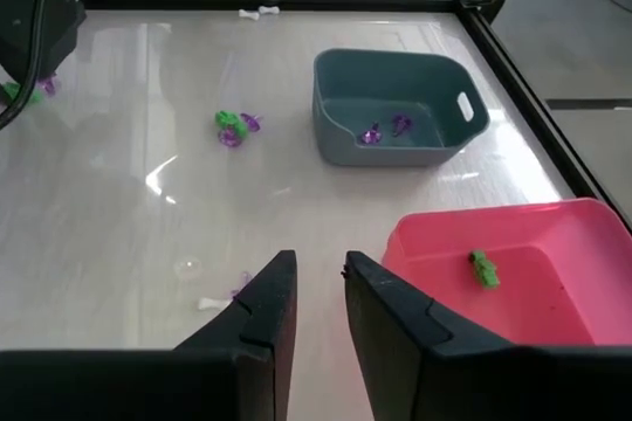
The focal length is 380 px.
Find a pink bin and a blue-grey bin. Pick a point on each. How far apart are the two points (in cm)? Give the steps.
Pink bin: pixel (529, 269), depth ≈ 32.9 cm
Blue-grey bin: pixel (395, 107), depth ≈ 40.7 cm
Offset in the image plane ≈ 18.9 cm
Depth offset = 40.7 - 32.9 = 7.8 cm
Distance = √(offset in the image plane² + depth offset²) = √(18.9² + 7.8²) = 20.4 cm
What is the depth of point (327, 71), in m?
0.368
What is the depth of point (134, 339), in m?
0.259
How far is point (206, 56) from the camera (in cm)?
41.8
